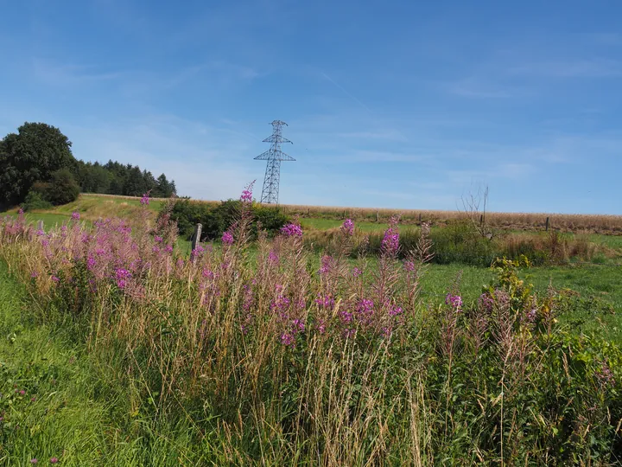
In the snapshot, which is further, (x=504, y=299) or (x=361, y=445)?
(x=504, y=299)

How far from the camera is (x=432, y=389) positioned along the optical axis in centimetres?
262

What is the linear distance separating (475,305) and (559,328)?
2.28ft

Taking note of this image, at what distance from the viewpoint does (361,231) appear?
1758 centimetres

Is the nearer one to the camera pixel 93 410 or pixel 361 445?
pixel 361 445

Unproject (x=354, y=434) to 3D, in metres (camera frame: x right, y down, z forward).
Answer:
(0.23, 1.05, 2.32)

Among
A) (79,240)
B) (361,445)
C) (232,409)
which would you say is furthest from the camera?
(79,240)

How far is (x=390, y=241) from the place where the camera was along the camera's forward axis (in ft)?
9.45

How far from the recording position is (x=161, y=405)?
2.99m

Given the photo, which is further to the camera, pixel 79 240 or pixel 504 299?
pixel 79 240

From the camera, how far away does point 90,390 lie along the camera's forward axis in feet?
10.4

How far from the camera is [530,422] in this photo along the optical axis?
2539 millimetres

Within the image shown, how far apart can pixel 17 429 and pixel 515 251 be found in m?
18.1

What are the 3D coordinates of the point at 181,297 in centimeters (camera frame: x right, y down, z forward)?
(-131, 65, 450)

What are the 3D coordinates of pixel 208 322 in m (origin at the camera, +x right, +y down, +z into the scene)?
(-0.81, 0.70, 3.51)

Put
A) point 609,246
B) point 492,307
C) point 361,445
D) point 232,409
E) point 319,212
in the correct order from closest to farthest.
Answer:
point 361,445
point 232,409
point 492,307
point 609,246
point 319,212

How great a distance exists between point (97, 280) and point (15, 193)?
62.1 meters

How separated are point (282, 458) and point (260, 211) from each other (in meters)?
20.2

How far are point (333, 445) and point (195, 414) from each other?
1.14m

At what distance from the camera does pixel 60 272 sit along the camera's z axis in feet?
17.5

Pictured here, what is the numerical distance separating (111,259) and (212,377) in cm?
269

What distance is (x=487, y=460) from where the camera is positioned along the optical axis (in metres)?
2.34

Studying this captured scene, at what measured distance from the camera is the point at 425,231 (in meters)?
2.99
